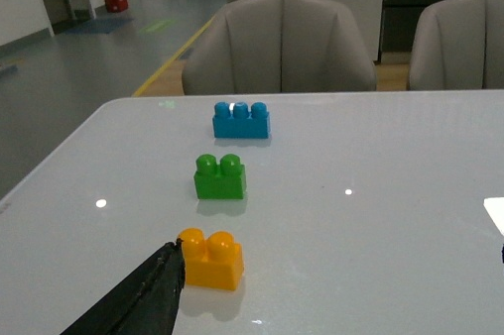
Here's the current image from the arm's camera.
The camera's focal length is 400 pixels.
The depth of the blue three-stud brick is 27.1 in.
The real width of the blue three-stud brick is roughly 2.4 in.
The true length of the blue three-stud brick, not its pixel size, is 3.8 in.
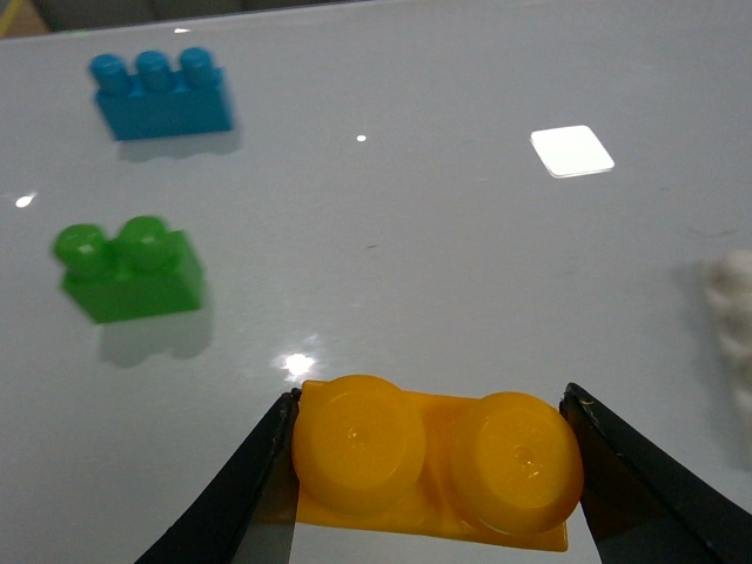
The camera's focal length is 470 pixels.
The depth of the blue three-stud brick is 14.0 in.
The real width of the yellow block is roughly 1.1 in.
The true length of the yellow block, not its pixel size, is 2.0 in.
